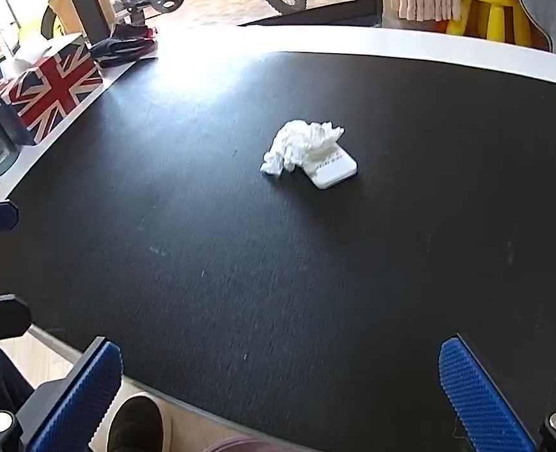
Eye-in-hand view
camera range to the surface at <209, 240> (cm): 31.1
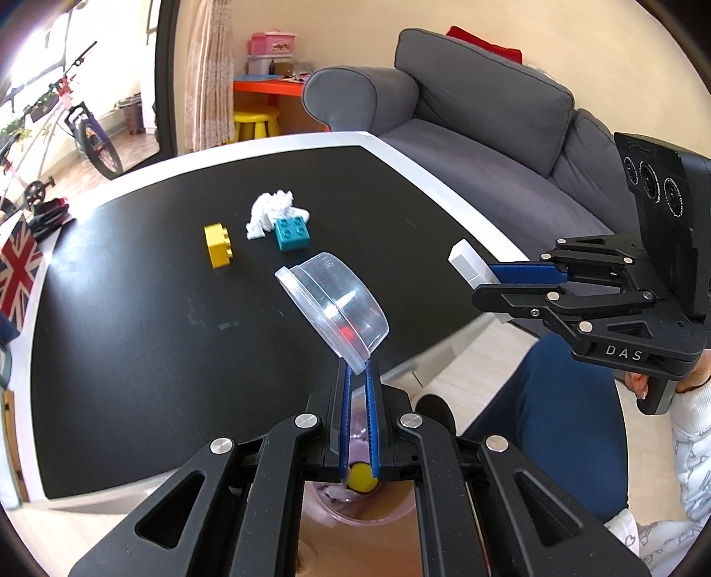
camera range to the surface at <232, 159> (cm): 41.3
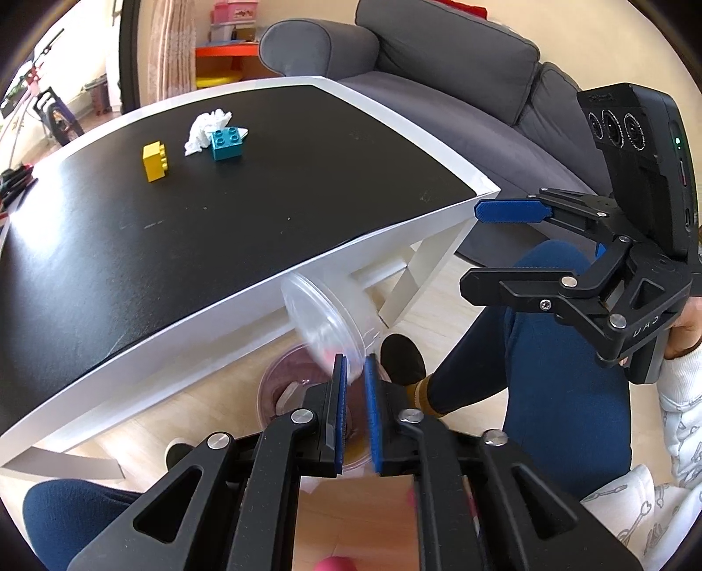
camera range to the surface at <460, 203> (cm): 29.2
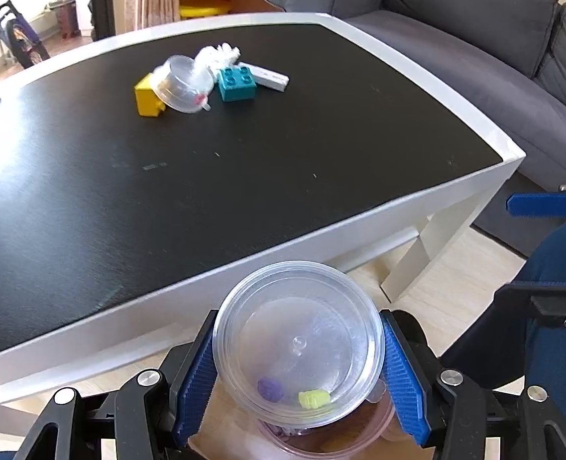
camera range to the surface at <387, 141> (cm): 26.9
